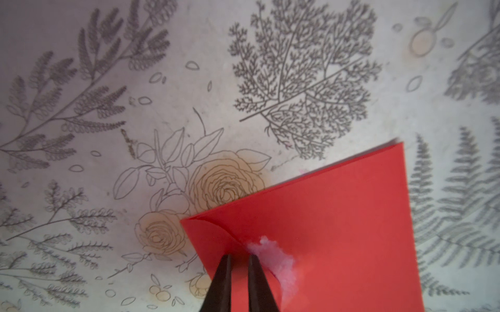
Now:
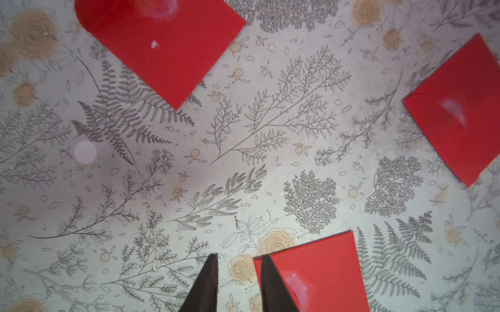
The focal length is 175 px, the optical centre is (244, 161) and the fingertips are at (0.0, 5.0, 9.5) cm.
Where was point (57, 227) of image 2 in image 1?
out of view
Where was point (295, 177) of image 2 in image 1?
[258, 8]
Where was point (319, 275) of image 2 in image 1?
[319, 238]
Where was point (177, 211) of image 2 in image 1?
out of view
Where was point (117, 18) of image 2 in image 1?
out of view
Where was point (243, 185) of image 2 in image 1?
[124, 49]
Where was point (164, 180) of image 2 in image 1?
out of view
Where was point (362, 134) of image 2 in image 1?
out of view
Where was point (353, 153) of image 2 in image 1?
out of view
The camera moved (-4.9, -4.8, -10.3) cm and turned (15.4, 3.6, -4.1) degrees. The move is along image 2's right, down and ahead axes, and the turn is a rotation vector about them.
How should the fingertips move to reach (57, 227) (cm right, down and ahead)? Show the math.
Same point in image 1: out of view, so can't triangulate
Depth ≈ 17.1 cm
Right of the camera ≈ -18.3 cm
Down from the camera ≈ 6.0 cm
Offset = (right, down, depth) - fingertips = (-18.3, 6.0, 17.1) - (0.0, 5.0, 9.5) = (-18.3, 1.0, 7.6) cm
Would closing now pinch that exact spot? no
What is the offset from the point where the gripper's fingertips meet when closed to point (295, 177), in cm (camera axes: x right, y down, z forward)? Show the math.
Same point in image 1: (258, 8)
Lens distortion: small
Corrected for the turn = (258, 8) rotated by (-15.4, -3.6, 4.1) degrees = (253, 78)
Shift in y = 78 - 177 = -99 px
Pixels from centre = 78 - 161 = -83 px
Depth = (focal length · move down - pixels from centre · move ahead) / shift = (175 · (-4.8) - (-83) · (-10.3)) / (-99) = (-840 - 854.9) / (-99) = -1694.9 / (-99) = 17.1 cm
Right of the camera ≈ 5.0 cm
Down from the camera ≈ 1.4 cm
Offset = (right, down, depth) - fingertips = (5.0, 1.4, 17.1) - (0.0, 5.0, 9.5) = (5.0, -3.6, 7.6) cm
Would closing now pinch that exact spot? no
